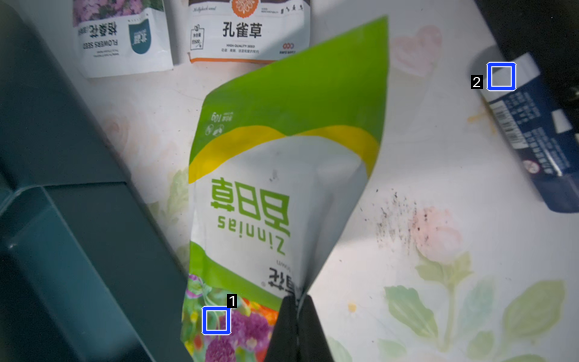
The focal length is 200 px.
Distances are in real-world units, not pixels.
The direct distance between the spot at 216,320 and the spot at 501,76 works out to 8.7 inches.
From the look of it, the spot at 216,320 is 4.5 inches from the camera.
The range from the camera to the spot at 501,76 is 5.1 inches.
